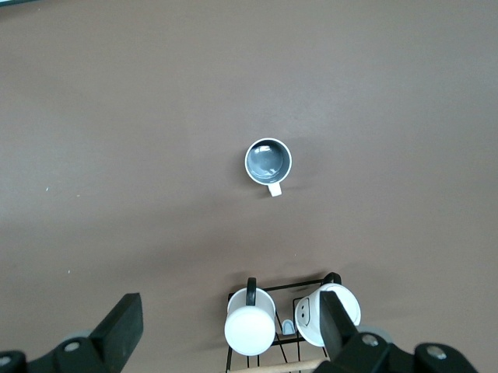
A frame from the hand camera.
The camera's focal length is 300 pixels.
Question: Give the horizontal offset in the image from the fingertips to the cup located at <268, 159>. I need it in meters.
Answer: 0.050 meters right

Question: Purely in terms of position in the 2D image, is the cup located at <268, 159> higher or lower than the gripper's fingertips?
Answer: higher

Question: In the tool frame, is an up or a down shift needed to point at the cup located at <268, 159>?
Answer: up

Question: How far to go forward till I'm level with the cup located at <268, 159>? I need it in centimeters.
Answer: 43.4 centimeters

